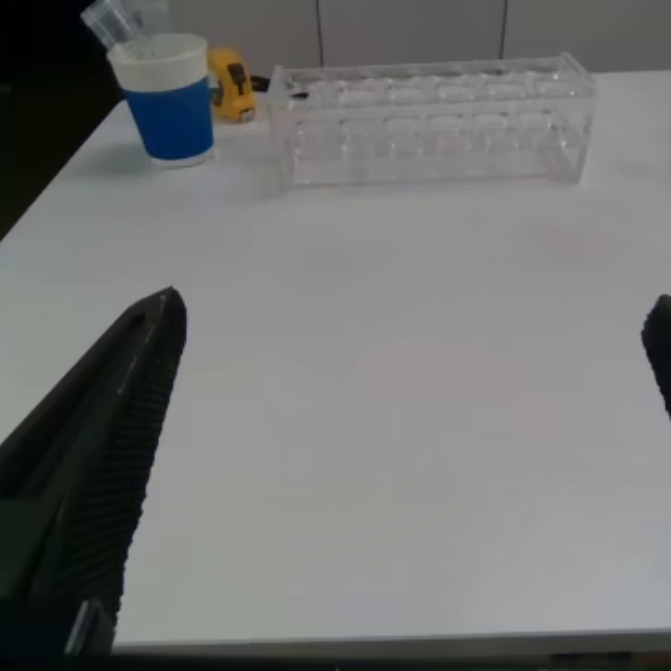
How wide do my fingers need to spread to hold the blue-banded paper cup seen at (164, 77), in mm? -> approximately 61 millimetres
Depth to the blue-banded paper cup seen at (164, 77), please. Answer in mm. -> approximately 464 millimetres
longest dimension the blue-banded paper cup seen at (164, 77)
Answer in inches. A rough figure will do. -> approximately 4 inches
